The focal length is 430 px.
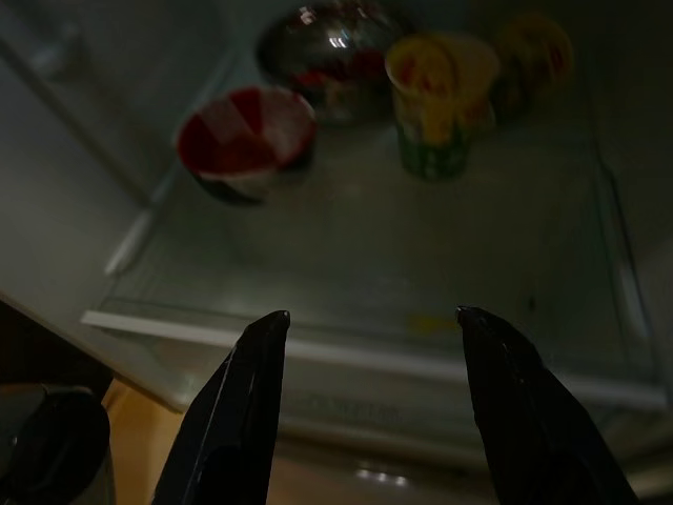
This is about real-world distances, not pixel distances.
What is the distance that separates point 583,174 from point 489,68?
0.13 metres

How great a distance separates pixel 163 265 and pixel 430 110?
0.27 meters

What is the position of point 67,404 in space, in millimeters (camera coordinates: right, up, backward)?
(-192, -115, -299)

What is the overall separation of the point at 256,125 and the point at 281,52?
0.278 feet

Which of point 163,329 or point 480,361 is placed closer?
point 480,361

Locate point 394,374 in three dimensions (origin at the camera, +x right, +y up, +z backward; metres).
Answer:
(0.038, -0.085, -0.274)

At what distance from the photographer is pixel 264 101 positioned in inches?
14.41

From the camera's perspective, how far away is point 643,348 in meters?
0.27

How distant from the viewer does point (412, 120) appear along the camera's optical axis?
0.31 meters

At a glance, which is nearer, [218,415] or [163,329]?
[218,415]

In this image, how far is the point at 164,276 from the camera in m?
0.39

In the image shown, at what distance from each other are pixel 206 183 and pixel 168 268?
4.82 inches

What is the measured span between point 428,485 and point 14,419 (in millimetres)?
388

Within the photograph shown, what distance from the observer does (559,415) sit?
0.07 meters

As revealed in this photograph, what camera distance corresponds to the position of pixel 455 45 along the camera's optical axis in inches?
12.44

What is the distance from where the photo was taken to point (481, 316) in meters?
0.10

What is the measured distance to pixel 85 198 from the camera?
1.051 ft

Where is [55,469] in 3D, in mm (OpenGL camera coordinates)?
(-186, -150, -278)

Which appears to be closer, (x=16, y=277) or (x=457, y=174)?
(x=16, y=277)

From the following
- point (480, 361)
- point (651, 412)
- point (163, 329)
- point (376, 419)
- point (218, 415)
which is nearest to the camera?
point (218, 415)

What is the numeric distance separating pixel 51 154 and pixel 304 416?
0.32 m

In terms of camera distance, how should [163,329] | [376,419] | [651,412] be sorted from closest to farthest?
[651,412] → [163,329] → [376,419]

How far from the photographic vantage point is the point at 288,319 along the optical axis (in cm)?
10.6
